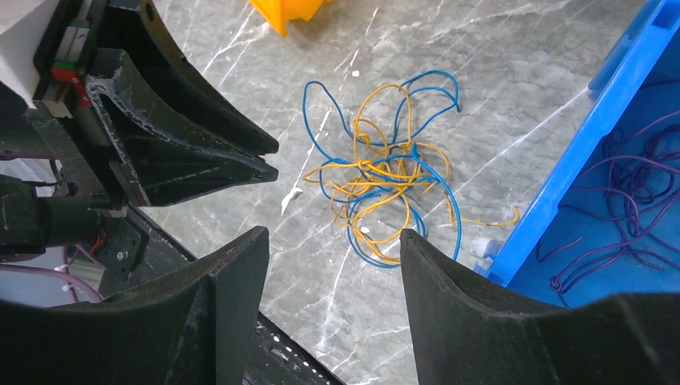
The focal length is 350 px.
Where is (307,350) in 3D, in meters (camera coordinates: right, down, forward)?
(-0.037, 0.154, 0.335)

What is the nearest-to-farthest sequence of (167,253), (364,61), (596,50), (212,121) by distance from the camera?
(212,121) < (596,50) < (364,61) < (167,253)

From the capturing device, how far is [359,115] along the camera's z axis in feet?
1.04

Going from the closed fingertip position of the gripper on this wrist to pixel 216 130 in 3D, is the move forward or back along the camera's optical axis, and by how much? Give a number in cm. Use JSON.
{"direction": "forward", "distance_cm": 6.7}

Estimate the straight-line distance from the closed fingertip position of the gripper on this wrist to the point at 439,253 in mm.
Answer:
53

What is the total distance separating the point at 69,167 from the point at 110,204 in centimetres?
3.2

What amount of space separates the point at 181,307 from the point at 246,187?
0.31 m

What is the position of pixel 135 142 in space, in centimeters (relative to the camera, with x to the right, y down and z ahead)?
(-10.3, -2.4, 16.9)

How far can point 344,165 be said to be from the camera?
1.045 ft

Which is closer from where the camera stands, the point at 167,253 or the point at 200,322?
the point at 200,322

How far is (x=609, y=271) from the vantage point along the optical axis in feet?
0.78

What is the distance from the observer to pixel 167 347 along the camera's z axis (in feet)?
0.21

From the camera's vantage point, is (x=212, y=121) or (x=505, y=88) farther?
(x=505, y=88)

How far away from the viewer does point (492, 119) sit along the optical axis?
27.1 centimetres

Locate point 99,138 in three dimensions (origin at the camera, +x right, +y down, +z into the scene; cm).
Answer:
(-11.1, -2.4, 15.5)

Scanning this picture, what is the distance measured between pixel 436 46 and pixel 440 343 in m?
0.27

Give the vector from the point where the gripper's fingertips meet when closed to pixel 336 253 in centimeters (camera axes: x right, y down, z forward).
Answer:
(-0.3, 3.9, 17.5)

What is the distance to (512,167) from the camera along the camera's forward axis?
10.41 inches

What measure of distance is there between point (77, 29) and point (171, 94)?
5.5cm

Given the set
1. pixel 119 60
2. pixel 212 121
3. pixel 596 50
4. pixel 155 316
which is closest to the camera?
pixel 155 316

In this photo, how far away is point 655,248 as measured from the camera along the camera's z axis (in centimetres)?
22.6

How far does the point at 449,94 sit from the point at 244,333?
0.24m

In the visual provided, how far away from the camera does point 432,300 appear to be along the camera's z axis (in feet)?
0.29

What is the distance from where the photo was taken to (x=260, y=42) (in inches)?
14.40

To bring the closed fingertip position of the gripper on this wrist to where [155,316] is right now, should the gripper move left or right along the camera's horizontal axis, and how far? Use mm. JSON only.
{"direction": "left", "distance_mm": 28}

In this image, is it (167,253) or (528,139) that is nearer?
(528,139)

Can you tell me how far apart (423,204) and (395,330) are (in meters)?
0.11
